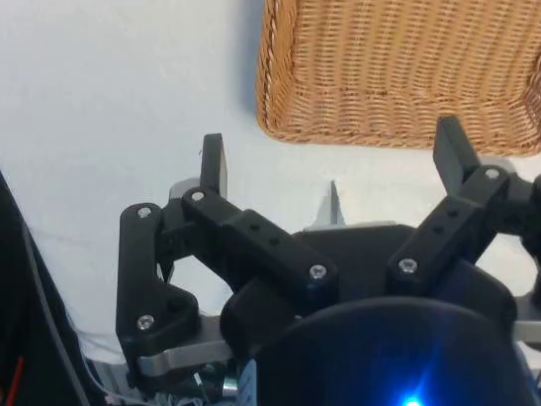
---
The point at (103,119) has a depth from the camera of 63.7 centimeters.
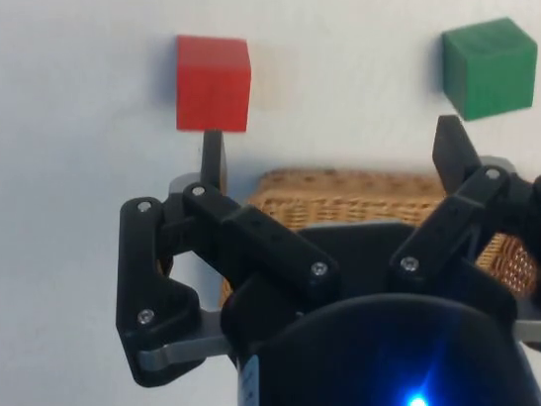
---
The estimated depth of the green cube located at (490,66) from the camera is 41.8 centimeters.
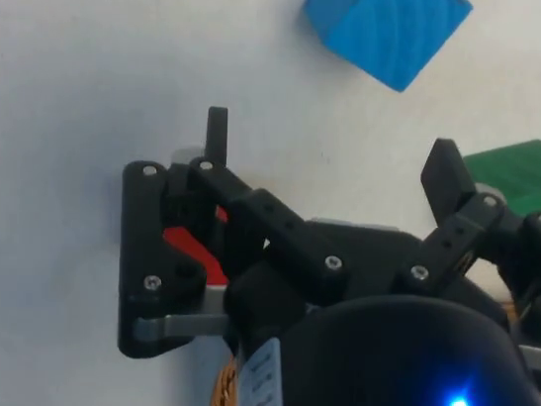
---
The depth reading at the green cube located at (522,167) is 35.9 centimeters.
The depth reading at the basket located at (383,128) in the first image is 60.4 centimeters.
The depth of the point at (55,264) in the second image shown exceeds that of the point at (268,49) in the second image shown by 10.2 centimeters.
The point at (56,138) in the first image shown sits 65.3 centimeters from the camera.
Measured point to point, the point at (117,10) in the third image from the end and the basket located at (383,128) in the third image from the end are 27.6 centimeters apart.
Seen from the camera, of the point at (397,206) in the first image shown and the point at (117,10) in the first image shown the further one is the point at (397,206) in the first image shown.
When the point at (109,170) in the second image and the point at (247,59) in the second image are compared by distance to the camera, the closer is the point at (247,59) in the second image.
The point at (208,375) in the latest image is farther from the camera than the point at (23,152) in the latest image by 13.4 centimeters.
